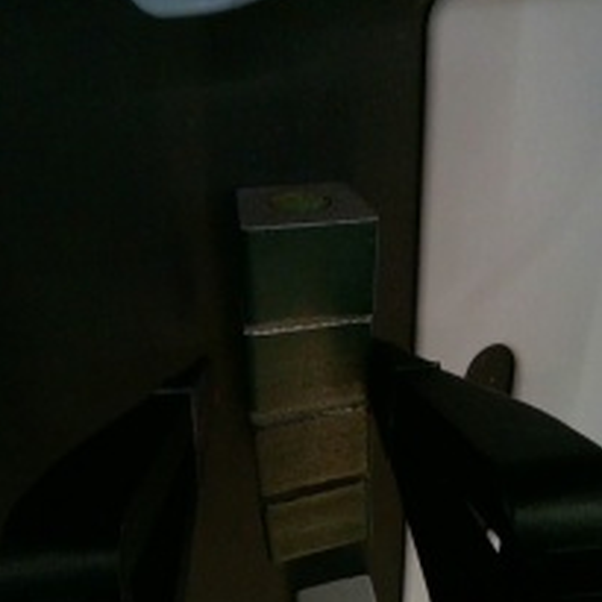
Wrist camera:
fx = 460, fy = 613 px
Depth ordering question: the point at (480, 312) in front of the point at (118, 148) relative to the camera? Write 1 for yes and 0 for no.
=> 0
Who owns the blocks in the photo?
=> The photo can't show that.
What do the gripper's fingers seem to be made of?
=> Probably black plastic or rubber.
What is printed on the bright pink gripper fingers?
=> The gripper fingers are black, not pink.
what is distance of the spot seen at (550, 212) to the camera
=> Roughly 126 mm.
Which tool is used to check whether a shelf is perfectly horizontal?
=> A spirit level.
